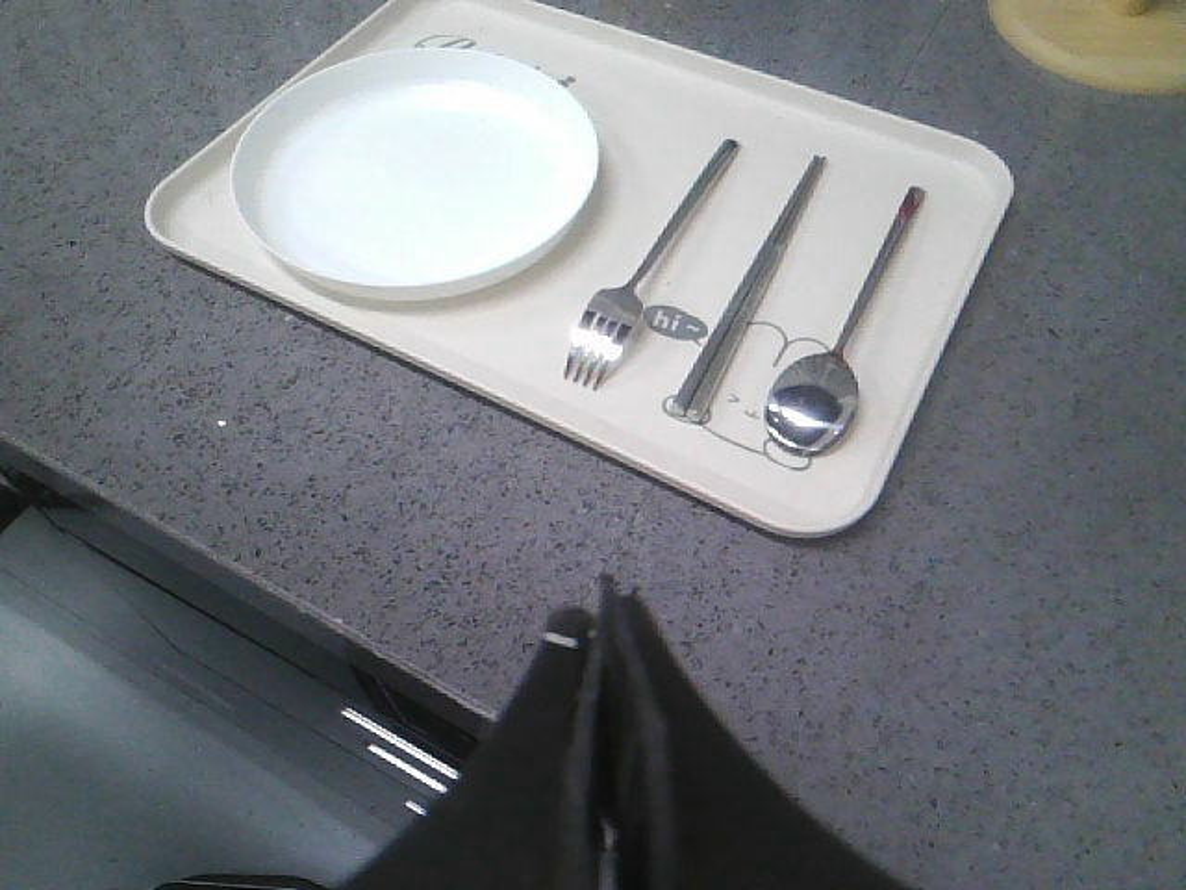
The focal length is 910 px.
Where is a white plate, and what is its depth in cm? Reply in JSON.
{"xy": [410, 175], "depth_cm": 47.9}
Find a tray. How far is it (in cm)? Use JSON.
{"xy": [660, 101], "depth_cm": 52.0}
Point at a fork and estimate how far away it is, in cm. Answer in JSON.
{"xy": [603, 329], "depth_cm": 41.0}
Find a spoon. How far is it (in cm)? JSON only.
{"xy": [812, 394], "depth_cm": 39.0}
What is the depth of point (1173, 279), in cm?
44.4
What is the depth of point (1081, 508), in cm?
37.0
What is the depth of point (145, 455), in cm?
38.5
